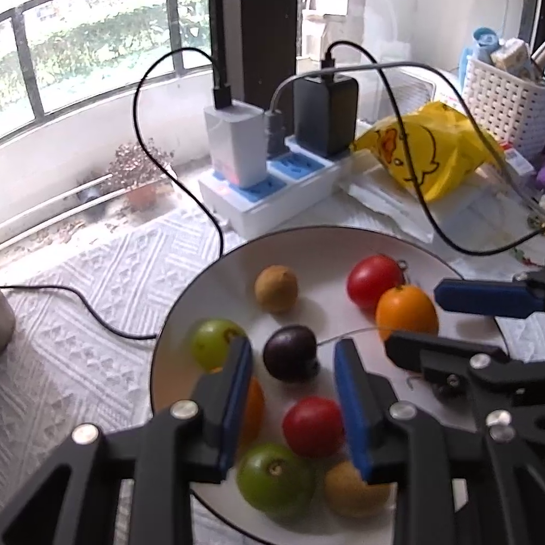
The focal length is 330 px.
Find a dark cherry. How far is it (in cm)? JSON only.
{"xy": [291, 352], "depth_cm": 14.6}
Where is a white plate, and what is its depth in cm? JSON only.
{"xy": [205, 295], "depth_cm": 17.4}
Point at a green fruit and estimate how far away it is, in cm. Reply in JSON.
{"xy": [274, 481], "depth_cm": 10.4}
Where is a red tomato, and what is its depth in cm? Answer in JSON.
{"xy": [313, 427], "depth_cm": 12.1}
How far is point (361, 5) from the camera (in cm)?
153.6
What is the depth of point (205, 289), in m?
0.175
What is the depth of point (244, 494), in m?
0.104
